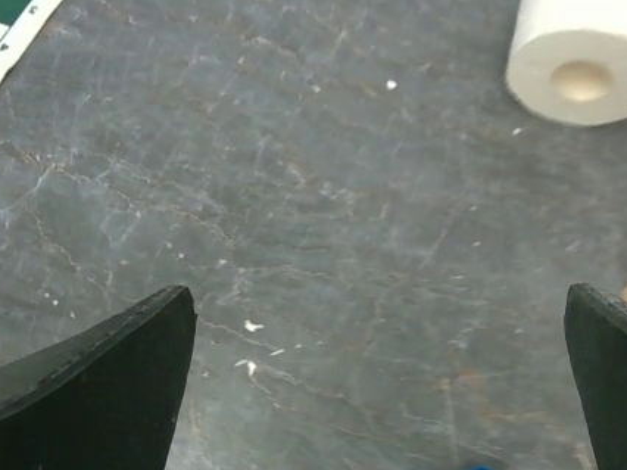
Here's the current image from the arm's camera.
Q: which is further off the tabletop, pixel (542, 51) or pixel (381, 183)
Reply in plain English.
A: Pixel (542, 51) is higher.
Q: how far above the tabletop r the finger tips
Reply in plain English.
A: I'd estimate 24.3 centimeters.
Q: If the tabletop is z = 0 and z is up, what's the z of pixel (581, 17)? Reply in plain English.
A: Its height is 9.5 centimeters.
